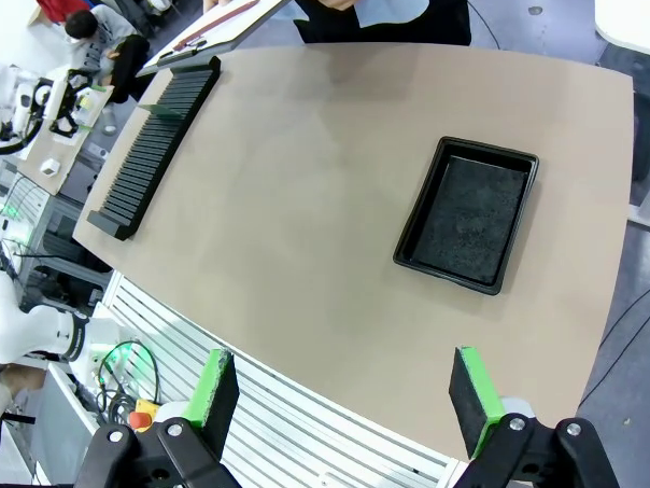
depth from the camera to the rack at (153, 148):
839 millimetres
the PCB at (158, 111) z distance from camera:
855 millimetres
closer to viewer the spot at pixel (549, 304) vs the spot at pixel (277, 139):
the spot at pixel (549, 304)
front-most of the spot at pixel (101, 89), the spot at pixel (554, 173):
the spot at pixel (554, 173)
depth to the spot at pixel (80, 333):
803 millimetres
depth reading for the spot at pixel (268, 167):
671 millimetres
